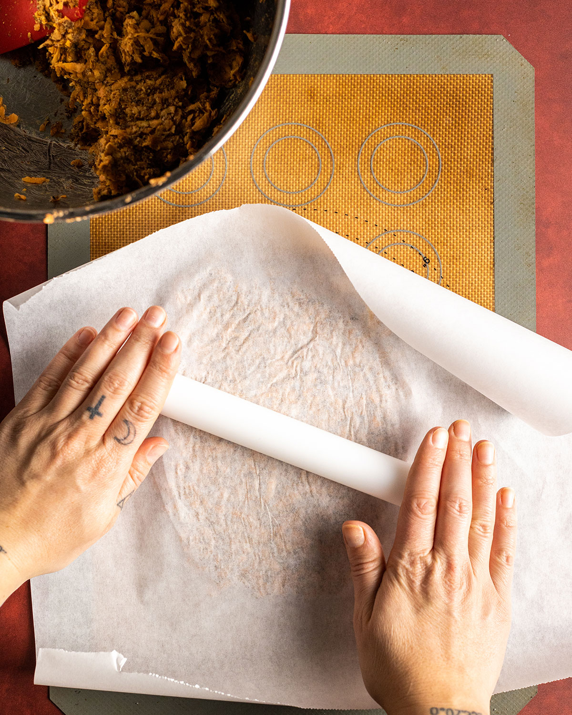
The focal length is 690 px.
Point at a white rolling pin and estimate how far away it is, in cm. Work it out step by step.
Pixel: (286, 439)
Endpoints: (170, 394), (404, 486)
Span in pixels = √((404 - 170)² + (486 - 394)²) = 251 px
True span ≈ 13.9 cm
Distance = focal length · true span / span in pixels = 690 · 13.9 / 251 = 38.2 cm
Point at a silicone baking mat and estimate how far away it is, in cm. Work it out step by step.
Pixel: (356, 171)
Endpoints: (93, 220), (490, 171)
Span in pixels = √((490 - 93)² + (220 - 171)²) = 400 px
True span ≈ 24.6 cm
Distance = focal length · true span / span in pixels = 690 · 24.6 / 400 = 42.4 cm
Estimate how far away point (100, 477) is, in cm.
36.9
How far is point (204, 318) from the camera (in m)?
0.41
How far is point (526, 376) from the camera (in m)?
0.38
